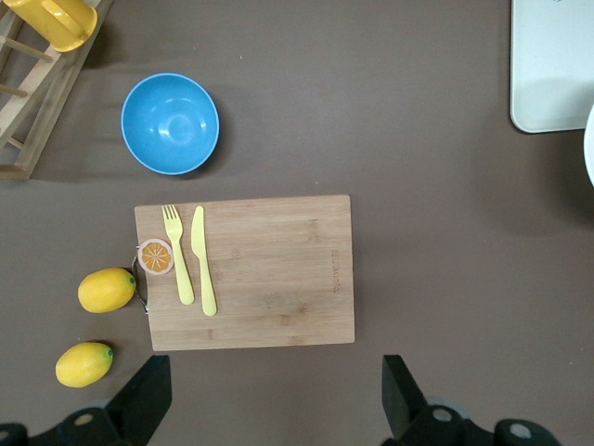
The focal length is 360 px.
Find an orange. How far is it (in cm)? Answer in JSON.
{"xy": [155, 255], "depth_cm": 55.7}
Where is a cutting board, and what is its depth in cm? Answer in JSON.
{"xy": [279, 251], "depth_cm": 55.6}
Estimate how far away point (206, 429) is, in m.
0.62
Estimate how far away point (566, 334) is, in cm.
58.3
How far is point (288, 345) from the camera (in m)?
0.58
